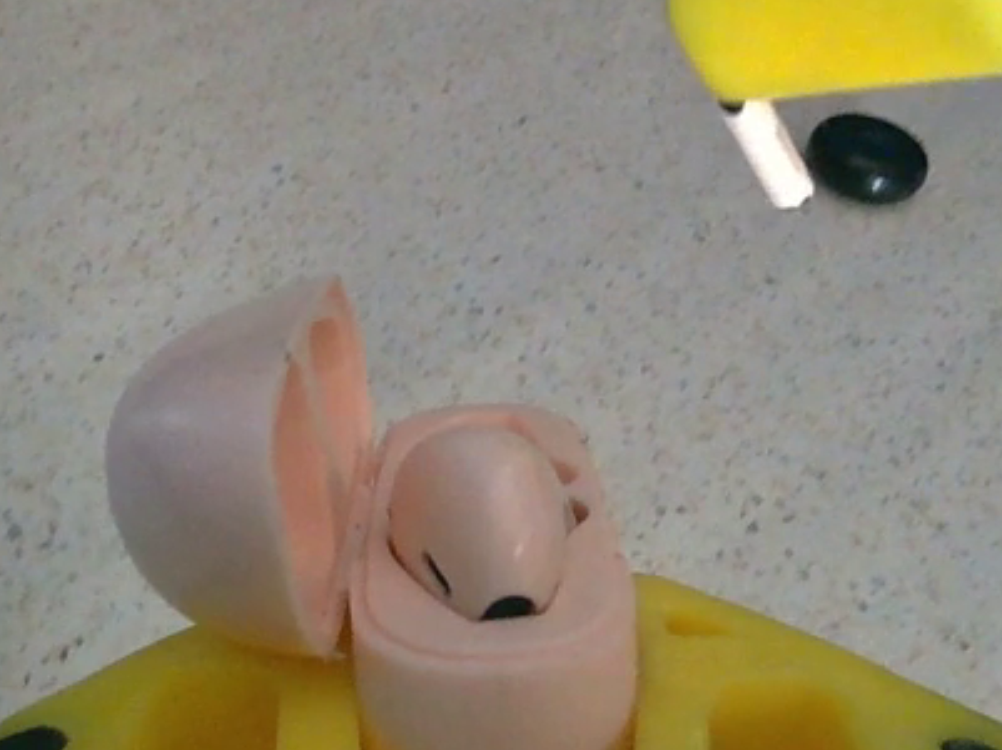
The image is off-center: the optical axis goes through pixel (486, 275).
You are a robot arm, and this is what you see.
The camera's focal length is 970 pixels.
**Give the 3D coordinates of the black puck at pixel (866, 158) relative to the camera origin, in centimetres, with the axis convention x forward, y left, z up.**
39.1, -15.4, 4.7

